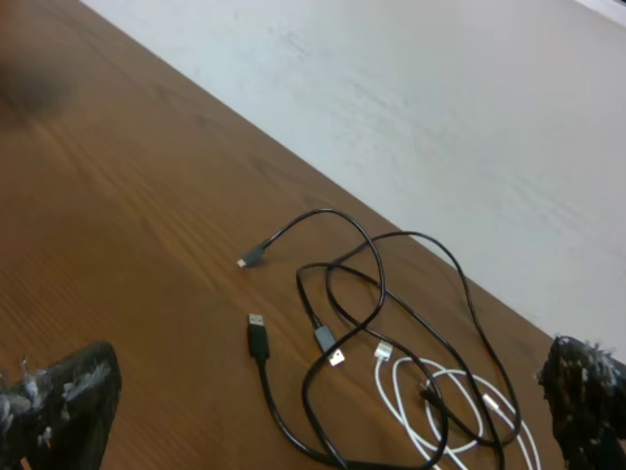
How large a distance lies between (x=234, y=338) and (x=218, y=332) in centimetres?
1.3

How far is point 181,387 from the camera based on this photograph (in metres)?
0.273

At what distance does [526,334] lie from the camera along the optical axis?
0.542m

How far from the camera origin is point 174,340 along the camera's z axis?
0.980ft

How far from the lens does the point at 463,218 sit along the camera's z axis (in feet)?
1.935

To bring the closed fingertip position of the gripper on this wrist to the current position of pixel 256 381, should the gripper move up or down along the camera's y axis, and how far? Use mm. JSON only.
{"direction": "down", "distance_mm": 70}

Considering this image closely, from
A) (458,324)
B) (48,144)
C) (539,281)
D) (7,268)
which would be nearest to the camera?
(7,268)

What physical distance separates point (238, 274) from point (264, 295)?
31mm

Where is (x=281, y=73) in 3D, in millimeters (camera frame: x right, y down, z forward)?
(-48, -247, 648)

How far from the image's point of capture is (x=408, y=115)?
1.907 ft

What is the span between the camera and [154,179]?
44.3 cm

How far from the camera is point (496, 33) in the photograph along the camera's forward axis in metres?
0.509

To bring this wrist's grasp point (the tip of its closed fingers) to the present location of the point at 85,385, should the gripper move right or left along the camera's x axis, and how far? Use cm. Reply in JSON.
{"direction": "left", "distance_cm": 4.6}

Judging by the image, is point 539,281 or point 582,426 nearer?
point 582,426

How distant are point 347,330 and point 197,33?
56.4 cm

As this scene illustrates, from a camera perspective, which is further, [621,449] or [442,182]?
[442,182]

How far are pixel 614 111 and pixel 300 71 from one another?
41.4cm

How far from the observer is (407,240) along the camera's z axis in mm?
607

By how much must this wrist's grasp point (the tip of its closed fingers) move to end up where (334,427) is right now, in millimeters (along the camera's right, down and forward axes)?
(13, 103, 206)

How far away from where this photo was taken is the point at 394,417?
33.3 centimetres

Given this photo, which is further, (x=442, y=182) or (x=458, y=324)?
(x=442, y=182)

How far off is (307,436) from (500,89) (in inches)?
18.28

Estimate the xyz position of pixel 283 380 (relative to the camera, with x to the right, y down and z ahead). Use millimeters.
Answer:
(-21, 107, 313)

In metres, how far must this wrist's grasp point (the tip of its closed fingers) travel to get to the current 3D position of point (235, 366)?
0.224

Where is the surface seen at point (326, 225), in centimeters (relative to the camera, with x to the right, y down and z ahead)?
(1.8, -1.2, 53.5)

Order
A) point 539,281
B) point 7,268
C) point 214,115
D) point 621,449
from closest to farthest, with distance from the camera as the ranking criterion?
point 621,449, point 7,268, point 539,281, point 214,115

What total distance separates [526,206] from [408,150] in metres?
0.173
